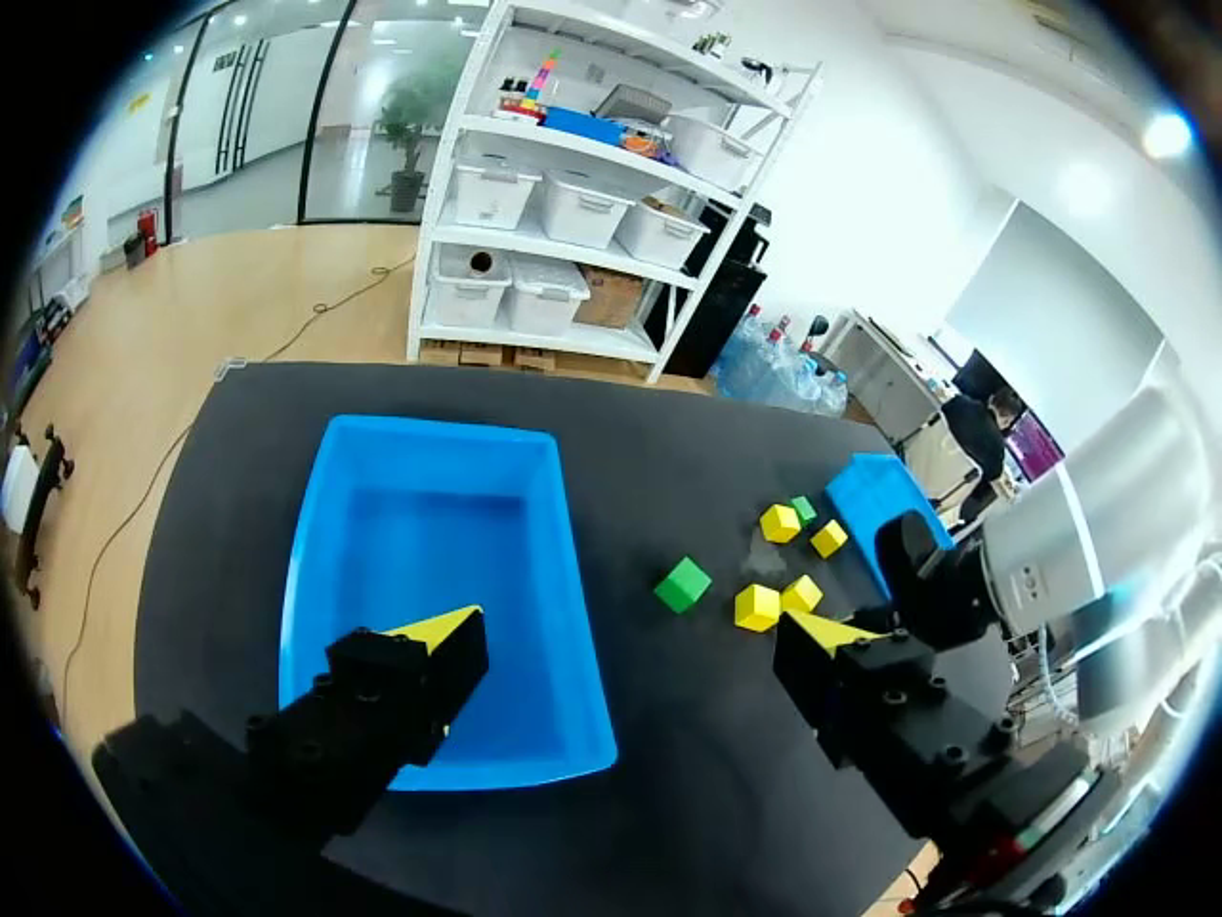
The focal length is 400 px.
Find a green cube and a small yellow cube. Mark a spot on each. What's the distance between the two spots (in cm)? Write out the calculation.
Green cube: pixel (684, 583), depth: about 30.5 cm
Small yellow cube: pixel (829, 539), depth: about 42.8 cm
Difference across the image: about 19.3 cm
Depth difference = 42.8 - 30.5 = 12.3 cm
Straight-line distance = sqrt(difference across the image^2 + depth difference^2) = sqrt(19.3^2 + 12.3^2) = 22.9 cm
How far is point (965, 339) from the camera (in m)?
2.324
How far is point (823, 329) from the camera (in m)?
2.042
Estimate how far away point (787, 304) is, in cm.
222.2
